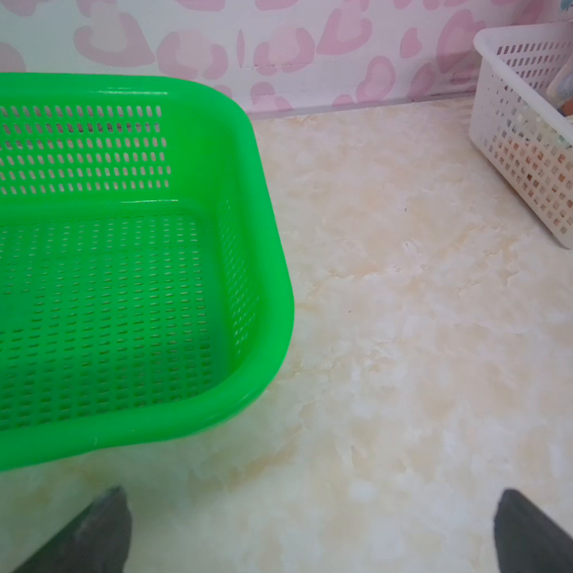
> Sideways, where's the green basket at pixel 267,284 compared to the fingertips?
Measured left/right from the fingertips, the green basket at pixel 267,284 sits 2.1 centimeters to the left.
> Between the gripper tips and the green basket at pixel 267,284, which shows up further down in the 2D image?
In the 2D image, the gripper tips appear further down.
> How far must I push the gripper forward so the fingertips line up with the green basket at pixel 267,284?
Along where the gripper points, the separation between its tips and the green basket at pixel 267,284 is 13.7 centimeters.
